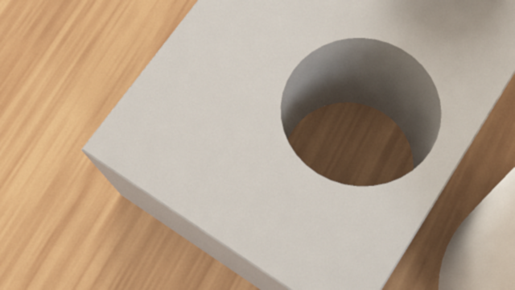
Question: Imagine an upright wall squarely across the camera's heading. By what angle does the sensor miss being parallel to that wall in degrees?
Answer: around 71°

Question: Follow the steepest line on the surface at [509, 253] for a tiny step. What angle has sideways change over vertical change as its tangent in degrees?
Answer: around 0°

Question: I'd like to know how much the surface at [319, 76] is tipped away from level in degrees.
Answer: around 90°

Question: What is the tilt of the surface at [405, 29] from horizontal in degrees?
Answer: around 0°

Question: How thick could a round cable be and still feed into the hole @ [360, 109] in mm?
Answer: around 49 mm

